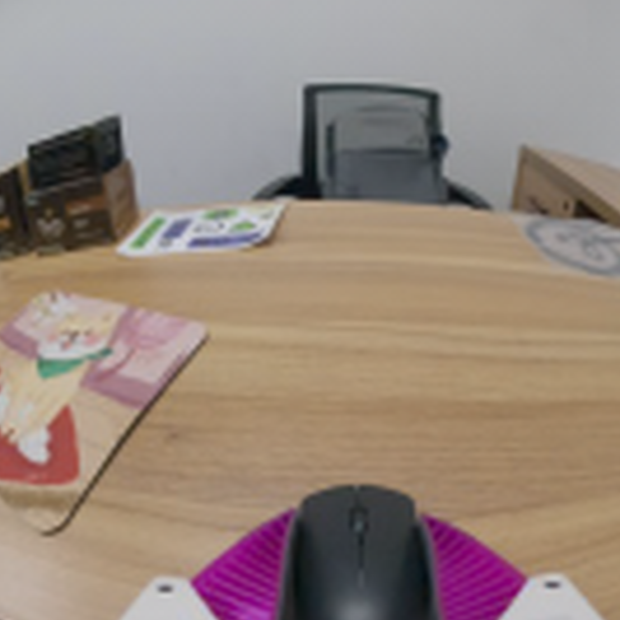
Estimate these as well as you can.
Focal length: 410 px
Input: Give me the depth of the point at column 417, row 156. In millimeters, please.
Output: 1065 mm.
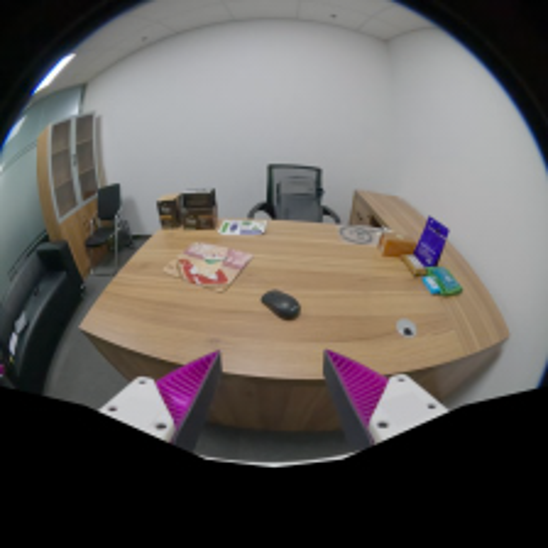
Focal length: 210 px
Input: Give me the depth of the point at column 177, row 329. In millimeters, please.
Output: 477 mm.
